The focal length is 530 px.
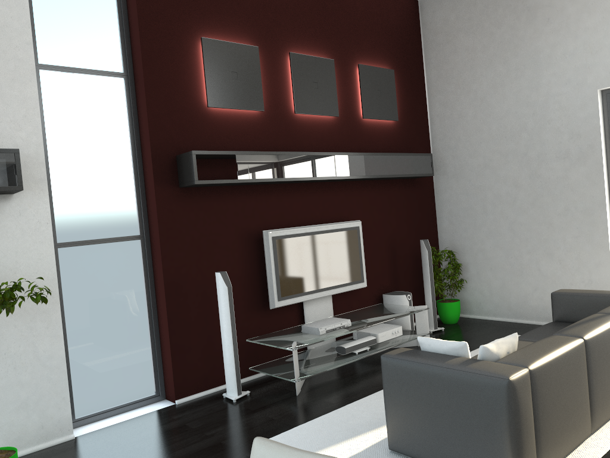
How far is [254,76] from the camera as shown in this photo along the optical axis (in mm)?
5512

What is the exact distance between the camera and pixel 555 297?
506 cm

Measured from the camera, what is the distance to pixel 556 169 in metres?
6.25

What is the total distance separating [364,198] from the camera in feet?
21.7

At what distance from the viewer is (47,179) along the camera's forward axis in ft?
14.5

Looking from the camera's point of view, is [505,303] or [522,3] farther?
[505,303]

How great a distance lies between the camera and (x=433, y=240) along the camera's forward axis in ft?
24.6

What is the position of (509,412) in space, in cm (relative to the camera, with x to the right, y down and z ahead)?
(109, 98, 280)

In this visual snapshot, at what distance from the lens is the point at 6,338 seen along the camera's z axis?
3.98 meters

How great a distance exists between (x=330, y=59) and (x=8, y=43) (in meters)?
3.43

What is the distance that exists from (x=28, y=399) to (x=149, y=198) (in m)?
1.92

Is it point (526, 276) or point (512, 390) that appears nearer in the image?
point (512, 390)

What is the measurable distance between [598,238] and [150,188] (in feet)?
16.0

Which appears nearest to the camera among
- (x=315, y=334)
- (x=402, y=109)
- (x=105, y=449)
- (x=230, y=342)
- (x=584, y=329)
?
(x=584, y=329)

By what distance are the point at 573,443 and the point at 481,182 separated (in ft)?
14.0

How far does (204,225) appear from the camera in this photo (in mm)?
5119

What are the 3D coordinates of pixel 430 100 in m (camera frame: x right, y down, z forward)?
(1.78, -1.82, 7.49)

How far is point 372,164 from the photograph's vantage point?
6.28 meters

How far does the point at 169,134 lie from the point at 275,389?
259 cm

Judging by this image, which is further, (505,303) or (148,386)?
(505,303)

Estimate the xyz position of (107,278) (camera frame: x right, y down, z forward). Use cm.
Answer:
(-176, 44, 471)

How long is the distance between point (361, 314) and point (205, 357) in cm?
189

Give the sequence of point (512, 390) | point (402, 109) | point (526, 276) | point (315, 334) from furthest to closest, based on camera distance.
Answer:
1. point (402, 109)
2. point (526, 276)
3. point (315, 334)
4. point (512, 390)
